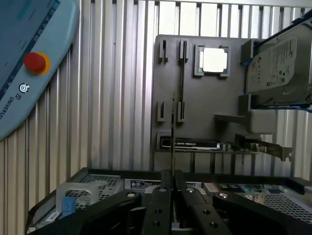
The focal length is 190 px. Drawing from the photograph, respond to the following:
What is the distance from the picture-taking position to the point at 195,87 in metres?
0.36

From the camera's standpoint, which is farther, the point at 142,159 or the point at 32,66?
the point at 142,159

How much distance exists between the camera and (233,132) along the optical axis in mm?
362

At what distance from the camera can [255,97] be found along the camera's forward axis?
0.32 m

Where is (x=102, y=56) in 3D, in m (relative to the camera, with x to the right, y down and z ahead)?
(-0.101, -0.119, 0.363)

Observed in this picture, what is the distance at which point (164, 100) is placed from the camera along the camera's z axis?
0.36 meters

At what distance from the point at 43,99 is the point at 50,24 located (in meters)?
0.13

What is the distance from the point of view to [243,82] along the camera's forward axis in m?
0.36

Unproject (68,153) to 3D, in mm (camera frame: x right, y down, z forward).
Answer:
(-165, 64, 364)

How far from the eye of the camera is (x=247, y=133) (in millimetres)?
363

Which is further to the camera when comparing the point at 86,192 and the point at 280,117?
the point at 280,117

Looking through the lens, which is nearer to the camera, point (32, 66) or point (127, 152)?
point (32, 66)

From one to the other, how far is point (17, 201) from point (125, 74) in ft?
1.04

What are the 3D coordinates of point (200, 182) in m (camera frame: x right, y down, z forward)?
(0.083, 0.116, 0.356)

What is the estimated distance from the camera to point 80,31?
1.175ft

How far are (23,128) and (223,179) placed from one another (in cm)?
39.1

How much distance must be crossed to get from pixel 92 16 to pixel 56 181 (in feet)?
1.06

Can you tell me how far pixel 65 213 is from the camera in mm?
205

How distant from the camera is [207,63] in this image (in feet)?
1.13

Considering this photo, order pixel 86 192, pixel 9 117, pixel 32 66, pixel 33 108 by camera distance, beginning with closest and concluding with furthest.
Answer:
pixel 86 192 < pixel 32 66 < pixel 9 117 < pixel 33 108

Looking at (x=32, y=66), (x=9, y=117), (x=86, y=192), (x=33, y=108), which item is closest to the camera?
(x=86, y=192)

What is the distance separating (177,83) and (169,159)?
144 millimetres

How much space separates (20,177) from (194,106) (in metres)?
0.36
